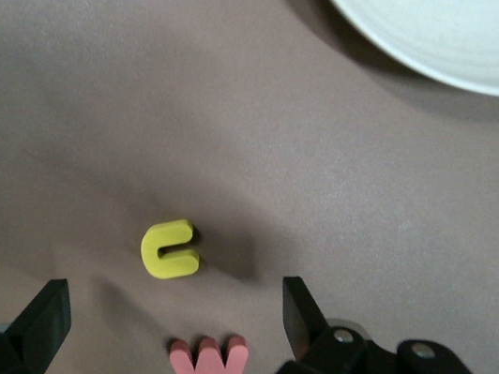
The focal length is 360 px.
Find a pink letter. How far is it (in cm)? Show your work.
Location: (208, 355)
Opposite edges: (169, 354), (249, 354)
Size in pixels = 249 - 169 = 80 px
Actual size ~ 3.7 cm
Distance = focal length * actual size / size in pixels = 360 * 3.7 / 80 = 16.6 cm
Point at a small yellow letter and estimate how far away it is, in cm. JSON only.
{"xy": [151, 250], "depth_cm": 15.9}
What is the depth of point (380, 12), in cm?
15.0
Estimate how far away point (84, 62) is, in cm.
15.9
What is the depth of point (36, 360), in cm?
11.8
